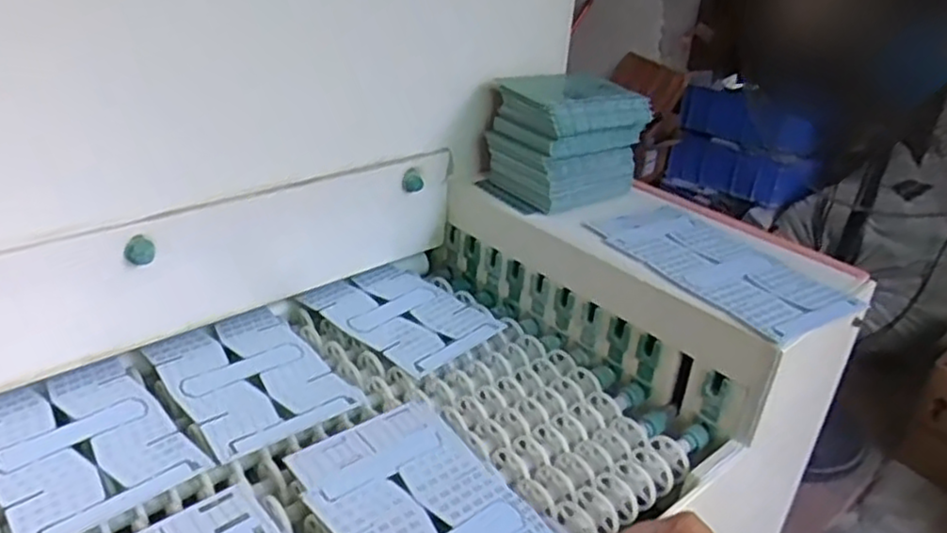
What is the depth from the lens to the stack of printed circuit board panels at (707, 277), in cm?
72.0
